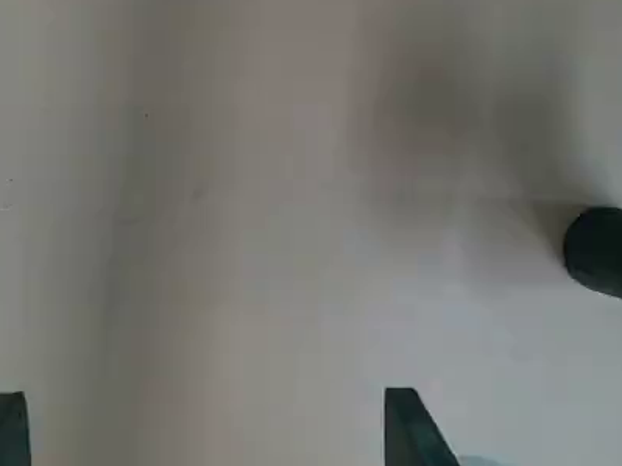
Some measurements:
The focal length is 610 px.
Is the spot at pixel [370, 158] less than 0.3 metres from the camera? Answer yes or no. No
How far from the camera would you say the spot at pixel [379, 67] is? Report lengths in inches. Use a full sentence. The spot at pixel [379, 67] appears at a camera distance of 25.8 inches.
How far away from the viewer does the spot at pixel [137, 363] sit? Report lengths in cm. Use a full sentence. Measured from the camera, the spot at pixel [137, 363] is 63.9 centimetres away.
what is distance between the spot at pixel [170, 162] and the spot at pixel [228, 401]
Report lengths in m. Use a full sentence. The spot at pixel [170, 162] and the spot at pixel [228, 401] sit about 0.264 metres from each other.
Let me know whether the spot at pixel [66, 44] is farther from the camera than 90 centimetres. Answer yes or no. No
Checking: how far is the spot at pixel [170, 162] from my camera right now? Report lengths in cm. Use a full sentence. From the viewpoint of this photo, the spot at pixel [170, 162] is 62.4 centimetres away.
